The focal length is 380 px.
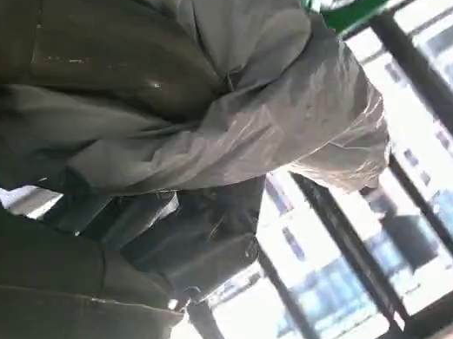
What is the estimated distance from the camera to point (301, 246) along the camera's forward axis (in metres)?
2.62

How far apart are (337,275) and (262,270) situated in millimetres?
505

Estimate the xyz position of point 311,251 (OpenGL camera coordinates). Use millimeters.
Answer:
(588, -565, -2603)

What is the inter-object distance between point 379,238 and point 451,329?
27.06 inches

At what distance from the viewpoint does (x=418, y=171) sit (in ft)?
8.55

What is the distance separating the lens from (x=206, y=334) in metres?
2.56

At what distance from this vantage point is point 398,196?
2.59 meters

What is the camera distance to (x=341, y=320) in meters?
2.47

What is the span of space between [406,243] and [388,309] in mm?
445

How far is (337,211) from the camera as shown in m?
2.63

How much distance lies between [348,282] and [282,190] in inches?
30.14

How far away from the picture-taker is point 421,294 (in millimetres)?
2428

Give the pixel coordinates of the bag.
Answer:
(247,90)

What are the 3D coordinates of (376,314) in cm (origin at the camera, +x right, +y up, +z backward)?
(97.9, -95.1, -245.3)

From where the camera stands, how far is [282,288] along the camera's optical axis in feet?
8.43
